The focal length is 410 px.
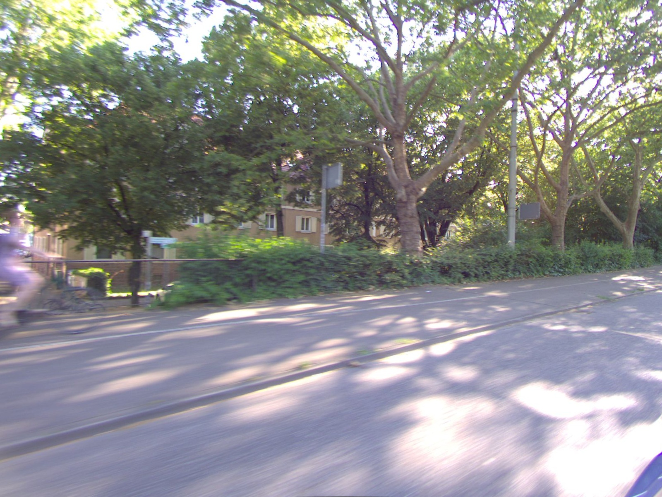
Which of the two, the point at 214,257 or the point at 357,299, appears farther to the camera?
the point at 357,299

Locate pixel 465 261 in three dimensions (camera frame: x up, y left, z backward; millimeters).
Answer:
(-458, -5102, -15354)

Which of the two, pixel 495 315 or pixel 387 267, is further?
pixel 387 267

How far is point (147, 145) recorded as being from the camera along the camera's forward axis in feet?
61.7

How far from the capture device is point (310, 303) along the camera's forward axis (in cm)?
958

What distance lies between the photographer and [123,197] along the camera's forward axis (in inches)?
844

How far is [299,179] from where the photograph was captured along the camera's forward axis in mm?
22549

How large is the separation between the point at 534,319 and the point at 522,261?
9989mm

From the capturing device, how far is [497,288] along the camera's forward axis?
1330 centimetres

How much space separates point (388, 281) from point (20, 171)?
15.0 metres

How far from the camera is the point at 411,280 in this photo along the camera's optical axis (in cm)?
1355

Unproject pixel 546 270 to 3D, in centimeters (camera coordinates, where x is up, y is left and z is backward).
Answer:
(-98, -1014, -1894)

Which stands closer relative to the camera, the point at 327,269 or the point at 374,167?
the point at 327,269

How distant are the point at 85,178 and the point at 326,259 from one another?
10429 mm

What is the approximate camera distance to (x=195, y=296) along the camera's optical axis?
29.4ft

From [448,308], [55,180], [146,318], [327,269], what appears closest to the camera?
[146,318]

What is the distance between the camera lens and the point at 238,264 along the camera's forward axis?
1001cm

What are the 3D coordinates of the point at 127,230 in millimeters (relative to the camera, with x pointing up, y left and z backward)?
(876, 10245, -21071)

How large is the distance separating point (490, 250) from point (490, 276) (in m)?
1.03

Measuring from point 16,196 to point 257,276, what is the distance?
1193 centimetres

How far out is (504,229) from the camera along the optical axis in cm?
1951

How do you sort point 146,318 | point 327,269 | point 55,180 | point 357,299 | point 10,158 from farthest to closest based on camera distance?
point 10,158 > point 55,180 > point 327,269 > point 357,299 > point 146,318

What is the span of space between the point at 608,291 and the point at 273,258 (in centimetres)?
1101
